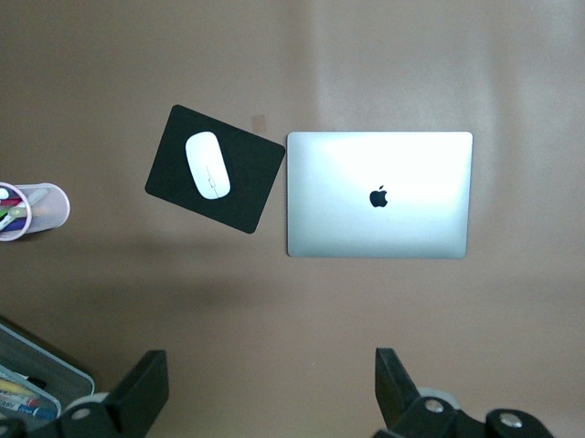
Prompt: If you put the laptop located at (382, 195) next to the white mouse located at (202, 146) on a table, which would be longer?
Response: the laptop

Prompt: When the marker located at (41, 412) is moved to the laptop located at (382, 195), is the motion up or down in the image?
Response: up

Prompt: If the marker located at (41, 412) stays put, which way does the laptop located at (382, 195) go to reach it, right or left?
Response: left

Prompt: Which way along the image's horizontal axis does the laptop located at (382, 195) need to go to meet the white mouse located at (202, 146)? Reply with left or right.
Response: left

Prompt: Where is the marker located at (41, 412) vertically in the frame compared to the white mouse located at (202, 146), up or down?
Response: down

